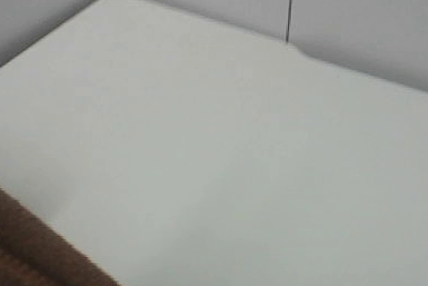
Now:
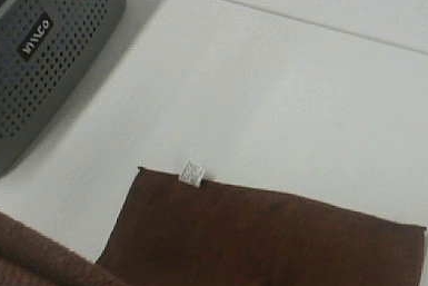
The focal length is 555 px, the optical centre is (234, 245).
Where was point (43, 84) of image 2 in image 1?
out of view
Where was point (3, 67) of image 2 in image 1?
out of view
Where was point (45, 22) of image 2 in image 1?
out of view
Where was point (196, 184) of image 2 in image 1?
out of view
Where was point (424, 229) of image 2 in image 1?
out of view
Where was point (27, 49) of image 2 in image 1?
out of view
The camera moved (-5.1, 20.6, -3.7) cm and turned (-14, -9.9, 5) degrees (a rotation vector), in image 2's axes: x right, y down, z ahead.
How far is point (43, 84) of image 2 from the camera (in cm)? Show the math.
In image 1: out of view, so can't triangulate
Depth by eye ≈ 65.4 cm
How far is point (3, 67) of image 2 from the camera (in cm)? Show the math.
In image 1: out of view, so can't triangulate
Depth by eye ≈ 59.5 cm
